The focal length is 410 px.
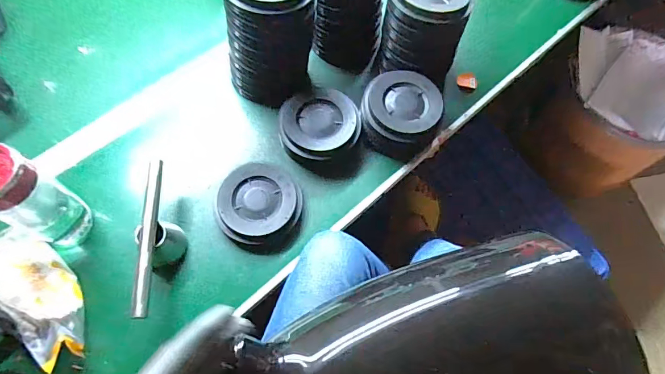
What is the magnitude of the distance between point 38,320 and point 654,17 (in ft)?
5.84

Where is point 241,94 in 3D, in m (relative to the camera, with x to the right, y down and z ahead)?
(-0.149, -0.151, 0.672)

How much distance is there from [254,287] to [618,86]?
1.32 metres

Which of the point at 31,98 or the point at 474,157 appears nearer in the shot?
the point at 31,98

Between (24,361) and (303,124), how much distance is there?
460mm

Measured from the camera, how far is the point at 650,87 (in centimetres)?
125.7

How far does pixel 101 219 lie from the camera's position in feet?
1.94

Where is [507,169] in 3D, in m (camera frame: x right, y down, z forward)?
(0.456, -0.047, 1.073)

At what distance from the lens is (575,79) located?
1174 millimetres

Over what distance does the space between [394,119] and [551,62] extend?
2.359ft

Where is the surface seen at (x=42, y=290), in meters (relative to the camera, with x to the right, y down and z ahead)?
(-0.349, 0.125, 0.496)

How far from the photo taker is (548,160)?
44.52 inches

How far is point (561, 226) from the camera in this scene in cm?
107.7

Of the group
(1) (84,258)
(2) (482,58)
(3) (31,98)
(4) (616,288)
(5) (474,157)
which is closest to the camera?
(1) (84,258)

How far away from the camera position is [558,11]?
83.8 centimetres

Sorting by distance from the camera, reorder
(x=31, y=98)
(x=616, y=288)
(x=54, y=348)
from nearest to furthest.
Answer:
(x=54, y=348)
(x=31, y=98)
(x=616, y=288)

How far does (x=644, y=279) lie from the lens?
54.13 inches

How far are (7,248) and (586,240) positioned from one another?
1212mm

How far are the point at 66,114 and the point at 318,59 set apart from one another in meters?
0.44

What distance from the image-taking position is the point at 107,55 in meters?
0.75

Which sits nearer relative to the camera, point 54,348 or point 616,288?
point 54,348

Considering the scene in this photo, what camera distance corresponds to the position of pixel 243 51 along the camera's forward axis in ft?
1.97
